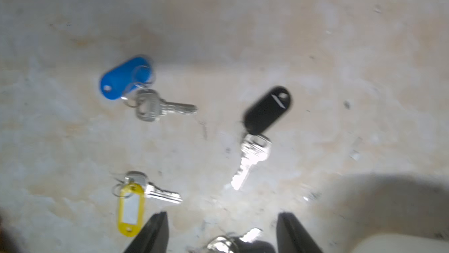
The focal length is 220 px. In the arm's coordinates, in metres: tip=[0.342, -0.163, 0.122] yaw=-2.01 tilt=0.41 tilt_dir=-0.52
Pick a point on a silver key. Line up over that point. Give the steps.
Silver key: at (255, 144)
Spot straight below the gripper: (225, 149)
Gap right in the image ≈ 0.027 m
Gap up in the image ≈ 0.004 m
Image right, in the arm's axes = (cos(yaw), sin(yaw)) = (cos(-2.01), sin(-2.01)) = (-0.425, -0.905)
Image up, in the arm's axes = (-sin(yaw), cos(yaw)) = (0.905, -0.425)
Move = gap right * image right + gap up * image up = 0.027 * (-0.425, -0.905) + 0.004 * (0.905, -0.425) = (-0.008, -0.026) m
New position = tip + move = (0.342, -0.163) + (-0.008, -0.026) = (0.334, -0.189) m
Length of the move = sqrt((-0.008)^2 + (-0.026)^2) = 0.027 m
Lined up before moving (within 0.02 m)? 0.027 >= 0.02, so no
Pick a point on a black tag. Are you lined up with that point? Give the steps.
Black tag: at (271, 106)
Spot straight below the gripper: (225, 149)
Gap right in the image ≈ 0.039 m
Gap up in the image ≈ 0.036 m
Image right, in the arm's axes = (cos(yaw), sin(yaw)) = (cos(-2.01), sin(-2.01)) = (-0.425, -0.905)
Image up, in the arm's axes = (-sin(yaw), cos(yaw)) = (0.905, -0.425)
Move = gap right * image right + gap up * image up = 0.039 * (-0.425, -0.905) + 0.036 * (0.905, -0.425) = (0.016, -0.051) m
New position = tip + move = (0.342, -0.163) + (0.016, -0.051) = (0.358, -0.214) m
Length of the move = sqrt(0.016^2 + (-0.051)^2) = 0.053 m
Lined up (within 0.02 m)? 0.053 >= 0.02, so no
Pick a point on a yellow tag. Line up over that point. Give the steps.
Yellow tag: at (131, 194)
Spot straight below the gripper: (225, 149)
Gap right in the image ≈ -0.086 m
Gap up in the image ≈ -0.038 m
Image right, in the arm's axes = (cos(yaw), sin(yaw)) = (cos(-2.01), sin(-2.01)) = (-0.425, -0.905)
Image up, in the arm's axes = (-sin(yaw), cos(yaw)) = (0.905, -0.425)
Move = gap right * image right + gap up * image up = -0.086 * (-0.425, -0.905) + (-0.038) * (0.905, -0.425) = (0.002, 0.094) m
New position = tip + move = (0.342, -0.163) + (0.002, 0.094) = (0.344, -0.069) m
Length of the move = sqrt(0.002^2 + 0.094^2) = 0.094 m
Lined up before moving (within 0.02 m)? 0.094 >= 0.02, so no
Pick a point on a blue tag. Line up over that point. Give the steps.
Blue tag: at (135, 70)
Spot straight below the gripper: (225, 149)
Gap right in the image ≈ -0.077 m
Gap up in the image ≈ 0.065 m
Image right, in the arm's axes = (cos(yaw), sin(yaw)) = (cos(-2.01), sin(-2.01)) = (-0.425, -0.905)
Image up, in the arm's axes = (-sin(yaw), cos(yaw)) = (0.905, -0.425)
Move = gap right * image right + gap up * image up = -0.077 * (-0.425, -0.905) + 0.065 * (0.905, -0.425) = (0.092, 0.042) m
New position = tip + move = (0.342, -0.163) + (0.092, 0.042) = (0.434, -0.121) m
Length of the move = sqrt(0.092^2 + 0.042^2) = 0.101 m
Lined up before moving (within 0.02 m)? 0.101 >= 0.02, so no
